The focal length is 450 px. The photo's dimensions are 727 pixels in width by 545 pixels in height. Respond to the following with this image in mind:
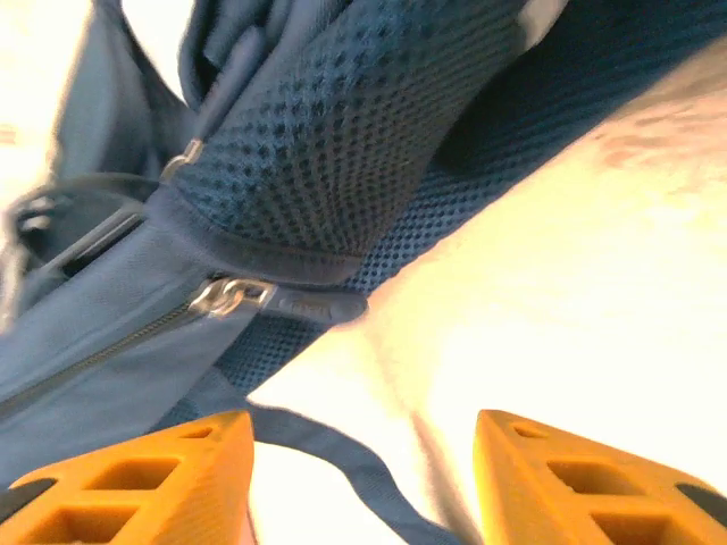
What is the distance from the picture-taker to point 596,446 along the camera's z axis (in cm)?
7.4

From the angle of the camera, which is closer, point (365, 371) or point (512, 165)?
point (512, 165)

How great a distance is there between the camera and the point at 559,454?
0.072 metres

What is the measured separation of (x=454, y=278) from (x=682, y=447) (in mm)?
101

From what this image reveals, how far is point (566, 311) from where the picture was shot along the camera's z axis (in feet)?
0.562

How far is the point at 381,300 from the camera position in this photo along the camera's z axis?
23.1 centimetres

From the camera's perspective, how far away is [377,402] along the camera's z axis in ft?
0.787

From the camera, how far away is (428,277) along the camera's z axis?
21.1 centimetres

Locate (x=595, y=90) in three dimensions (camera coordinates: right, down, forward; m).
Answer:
(0.075, -0.058, 0.142)

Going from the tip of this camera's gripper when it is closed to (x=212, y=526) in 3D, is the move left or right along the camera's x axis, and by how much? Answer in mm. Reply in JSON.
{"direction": "left", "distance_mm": 25}

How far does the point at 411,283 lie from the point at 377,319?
1.19 inches

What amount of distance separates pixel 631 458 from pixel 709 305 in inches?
3.98

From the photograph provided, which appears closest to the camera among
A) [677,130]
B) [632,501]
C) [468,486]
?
[632,501]

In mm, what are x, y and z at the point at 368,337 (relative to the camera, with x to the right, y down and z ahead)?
(4, 36, 240)

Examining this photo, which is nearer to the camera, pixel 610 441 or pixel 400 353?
pixel 610 441

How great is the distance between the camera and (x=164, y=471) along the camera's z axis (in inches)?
2.87

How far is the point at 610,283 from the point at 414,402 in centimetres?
10.9

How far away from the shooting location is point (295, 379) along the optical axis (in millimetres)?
283

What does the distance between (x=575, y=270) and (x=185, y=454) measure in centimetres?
14.8

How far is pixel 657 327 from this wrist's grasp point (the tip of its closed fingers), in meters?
0.118

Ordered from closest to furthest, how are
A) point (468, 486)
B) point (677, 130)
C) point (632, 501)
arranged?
point (632, 501) → point (677, 130) → point (468, 486)

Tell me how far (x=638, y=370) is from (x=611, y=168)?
72 mm

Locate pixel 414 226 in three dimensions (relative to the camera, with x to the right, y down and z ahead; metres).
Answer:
(0.021, -0.017, 0.177)

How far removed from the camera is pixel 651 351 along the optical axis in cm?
15.4

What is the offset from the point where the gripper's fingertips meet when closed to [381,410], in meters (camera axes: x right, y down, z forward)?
(0.010, 0.041, 0.145)

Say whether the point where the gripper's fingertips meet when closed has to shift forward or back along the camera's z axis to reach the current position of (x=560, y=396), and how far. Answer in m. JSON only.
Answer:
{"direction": "forward", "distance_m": 0.082}

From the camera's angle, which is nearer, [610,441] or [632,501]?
[632,501]
